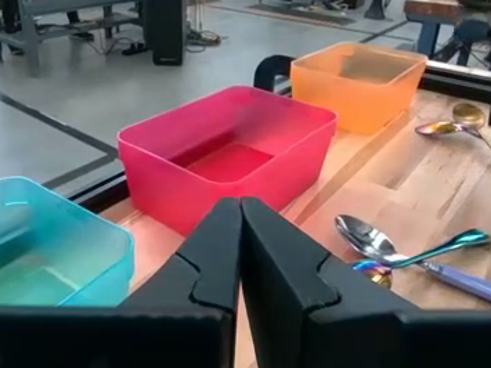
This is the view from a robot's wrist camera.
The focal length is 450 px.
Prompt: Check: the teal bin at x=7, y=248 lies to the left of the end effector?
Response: yes

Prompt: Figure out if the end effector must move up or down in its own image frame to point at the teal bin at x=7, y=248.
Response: down

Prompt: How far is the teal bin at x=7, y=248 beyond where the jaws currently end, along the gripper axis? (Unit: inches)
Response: 6.6 inches

